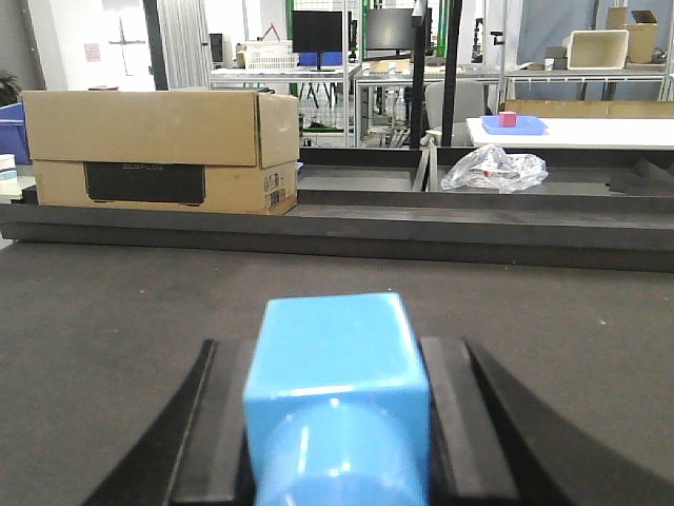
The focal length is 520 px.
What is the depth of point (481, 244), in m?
0.881
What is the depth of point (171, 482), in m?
0.073
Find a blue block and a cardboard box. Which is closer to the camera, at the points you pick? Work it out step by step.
Blue block: at (338, 392), depth ≈ 8.3 cm
Cardboard box: at (212, 152), depth ≈ 93.2 cm
Depths: 8.3 < 93.2
Closer: blue block
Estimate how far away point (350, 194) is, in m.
1.109
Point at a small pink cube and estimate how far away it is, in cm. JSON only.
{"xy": [507, 118], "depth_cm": 202.9}
